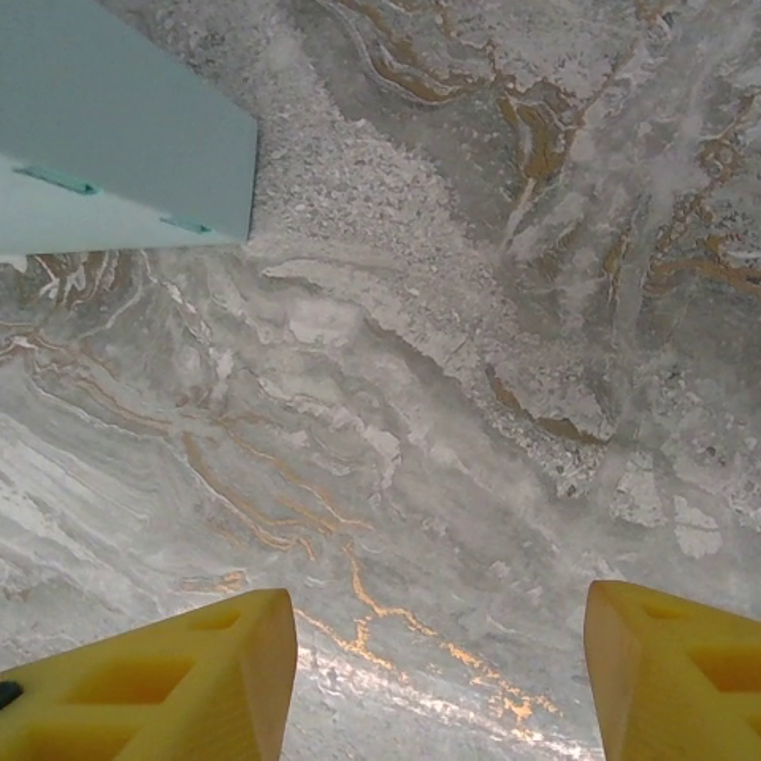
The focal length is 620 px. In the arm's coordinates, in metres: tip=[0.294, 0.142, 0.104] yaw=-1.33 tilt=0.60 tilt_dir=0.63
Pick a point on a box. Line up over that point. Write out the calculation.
Box: pixel (83, 143)
Spot straight below the gripper: (516, 535)
Gap right in the picture ≈ -0.080 m
Gap up in the picture ≈ 0.092 m
Picture right, in the arm's axes = (cos(yaw), sin(yaw)) = (cos(-1.33), sin(-1.33)) = (0.238, -0.971)
Picture up, in the arm's axes = (-sin(yaw), cos(yaw)) = (0.971, 0.238)
Move = gap right · picture right + gap up · picture up = -0.080 · (0.238, -0.971) + 0.092 · (0.971, 0.238) = (0.070, 0.100) m
Target = tip + move = (0.294, 0.142) + (0.070, 0.100) = (0.364, 0.242) m
Length of the move = √(0.070² + 0.100²) = 0.122 m
Lined up before moving (within 0.02 m)? 0.122 ≥ 0.02, so no
